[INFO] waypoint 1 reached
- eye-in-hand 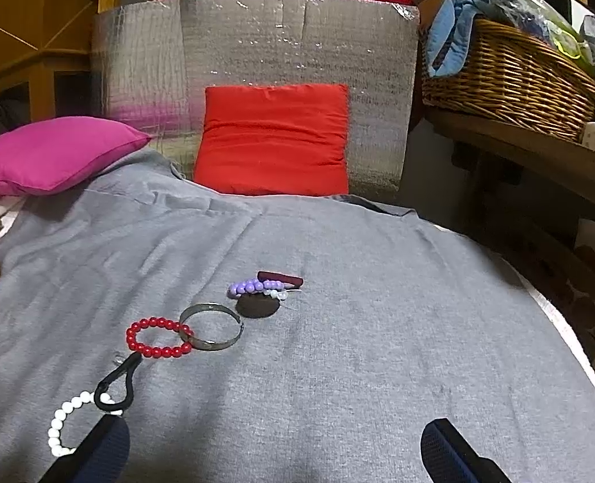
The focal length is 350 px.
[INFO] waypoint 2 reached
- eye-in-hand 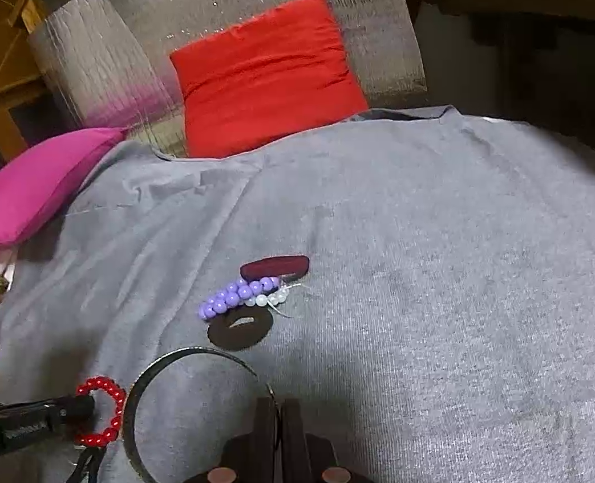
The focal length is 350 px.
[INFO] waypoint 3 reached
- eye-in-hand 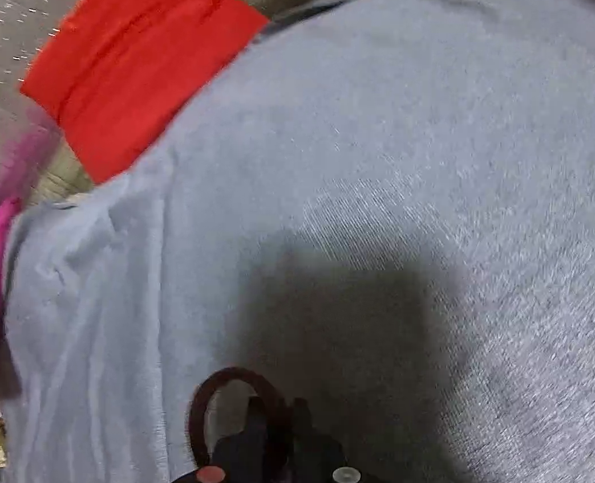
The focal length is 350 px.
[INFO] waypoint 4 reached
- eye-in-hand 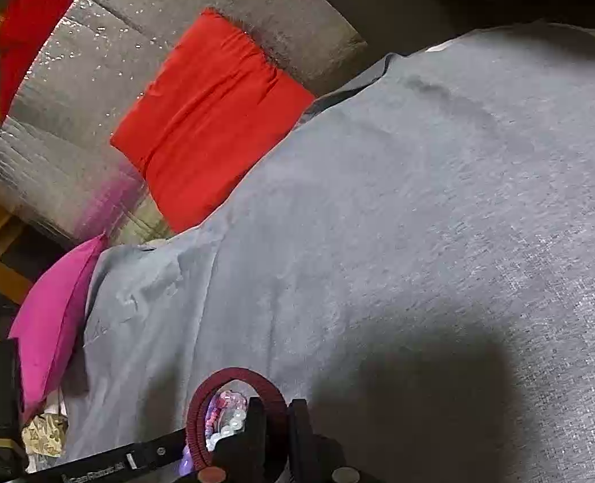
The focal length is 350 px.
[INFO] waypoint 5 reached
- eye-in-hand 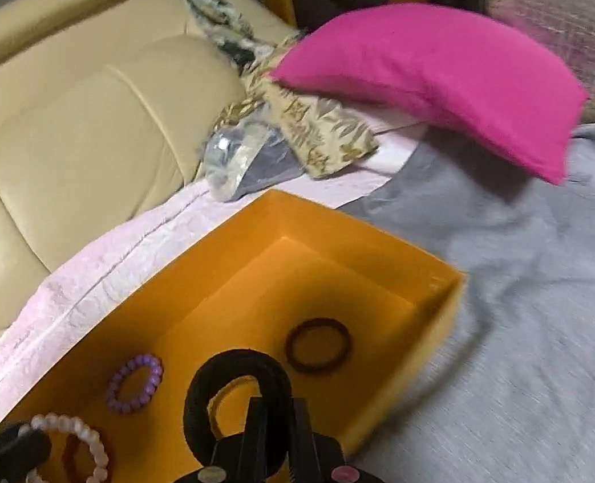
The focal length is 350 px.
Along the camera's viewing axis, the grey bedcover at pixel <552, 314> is 10.1 in out.
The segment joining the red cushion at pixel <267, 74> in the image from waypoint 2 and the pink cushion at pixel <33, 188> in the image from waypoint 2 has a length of 20.4 in.
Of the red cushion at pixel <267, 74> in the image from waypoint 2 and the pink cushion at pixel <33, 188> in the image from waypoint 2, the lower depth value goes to the pink cushion.
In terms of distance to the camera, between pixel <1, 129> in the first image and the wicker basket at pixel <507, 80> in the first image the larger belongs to pixel <1, 129> in the first image.
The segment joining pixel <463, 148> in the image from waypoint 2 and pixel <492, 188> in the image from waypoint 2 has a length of 4.0 in.
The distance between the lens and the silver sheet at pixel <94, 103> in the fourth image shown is 28.8 in.
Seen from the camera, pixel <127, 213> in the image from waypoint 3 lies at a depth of 13.6 in.
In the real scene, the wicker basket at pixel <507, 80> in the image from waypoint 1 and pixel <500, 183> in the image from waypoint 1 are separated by 20.0 in, point to point.
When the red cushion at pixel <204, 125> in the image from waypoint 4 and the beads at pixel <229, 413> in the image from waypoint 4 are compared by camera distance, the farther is the red cushion.
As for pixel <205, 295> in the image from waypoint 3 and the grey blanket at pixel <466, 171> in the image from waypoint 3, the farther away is pixel <205, 295> in the image from waypoint 3.
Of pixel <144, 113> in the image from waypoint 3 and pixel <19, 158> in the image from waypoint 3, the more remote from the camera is pixel <19, 158> in the image from waypoint 3.
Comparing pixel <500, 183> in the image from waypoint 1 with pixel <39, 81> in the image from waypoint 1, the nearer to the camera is pixel <39, 81> in the image from waypoint 1.
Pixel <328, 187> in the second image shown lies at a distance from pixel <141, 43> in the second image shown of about 30.9 in.
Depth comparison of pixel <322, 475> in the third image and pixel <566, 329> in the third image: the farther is pixel <566, 329> in the third image.
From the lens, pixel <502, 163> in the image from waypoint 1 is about 37.3 in away.
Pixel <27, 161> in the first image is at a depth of 20.3 in.
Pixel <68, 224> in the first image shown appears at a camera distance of 22.7 in.
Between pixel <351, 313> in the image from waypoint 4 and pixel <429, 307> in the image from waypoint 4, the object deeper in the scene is pixel <351, 313> in the image from waypoint 4.
